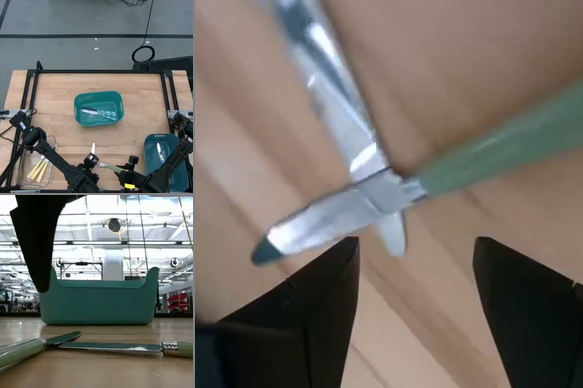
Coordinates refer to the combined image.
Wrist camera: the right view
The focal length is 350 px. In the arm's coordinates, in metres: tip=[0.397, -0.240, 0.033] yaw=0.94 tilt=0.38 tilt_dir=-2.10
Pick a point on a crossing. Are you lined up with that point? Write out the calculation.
Crossing: pixel (379, 196)
Spot straight below the gripper: (447, 211)
Offset right in the image ~ -0.030 m
Offset up in the image ~ 0.002 m
Image right, in the arm's axes = (cos(yaw), sin(yaw)) = (cos(0.94), sin(0.94)) = (0.590, 0.808)
Image up, in the arm's axes = (-sin(yaw), cos(yaw)) = (-0.808, 0.590)
Move = offset right * image right + offset up * image up = -0.030 * (0.590, 0.808) + 0.002 * (-0.808, 0.590) = (-0.019, -0.023) m
Target = tip + move = (0.397, -0.240) + (-0.019, -0.023) = (0.378, -0.263) m
Distance to move = sqrt((-0.019)**2 + (-0.023)**2) = 0.030 m
Lined up (within 0.02 m)? 0.030 >= 0.02, so no
